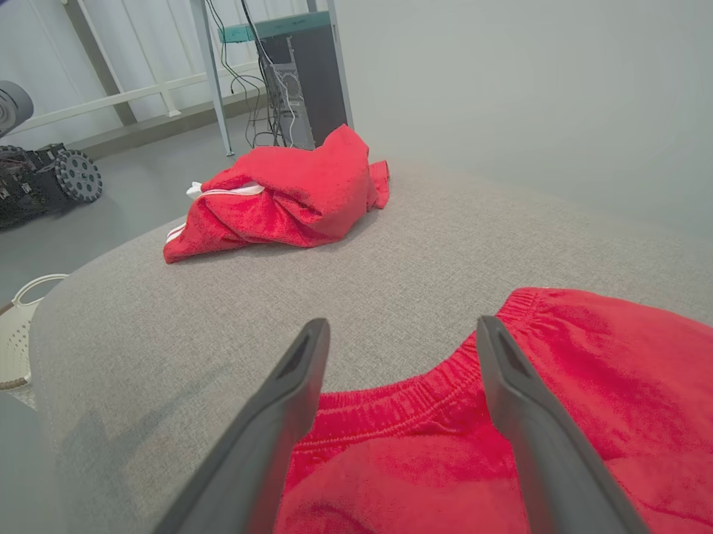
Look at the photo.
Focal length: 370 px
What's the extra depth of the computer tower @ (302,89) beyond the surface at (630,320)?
153.1 cm
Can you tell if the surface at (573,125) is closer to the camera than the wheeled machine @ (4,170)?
yes
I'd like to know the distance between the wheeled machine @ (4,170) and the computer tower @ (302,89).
124.2 cm
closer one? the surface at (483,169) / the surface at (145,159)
the surface at (483,169)
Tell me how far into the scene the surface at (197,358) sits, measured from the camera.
26.4 cm
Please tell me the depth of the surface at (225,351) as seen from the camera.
26.1 cm
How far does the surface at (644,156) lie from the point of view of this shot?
51.4 cm
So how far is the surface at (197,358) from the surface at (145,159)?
228.4 cm
